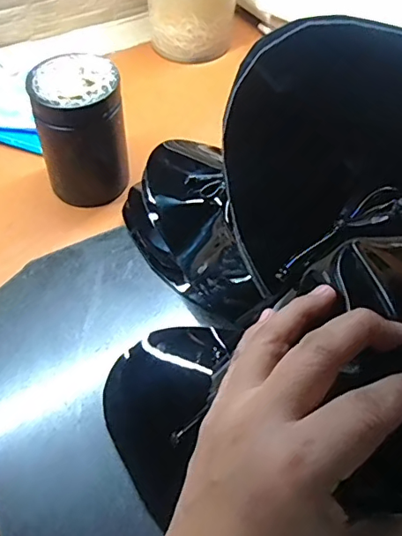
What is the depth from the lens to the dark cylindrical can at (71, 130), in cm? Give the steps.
Edges: (70, 53), (85, 208)
Actual size across the line of sight: about 17.3 cm
Apparent size = sqrt((85 - 70)^2 + (208 - 53)^2) = 156 px
Focal length: about 500 px
Distance = focal length * actual size / apparent size = 500 * 17.3 / 156 = 55.4 cm
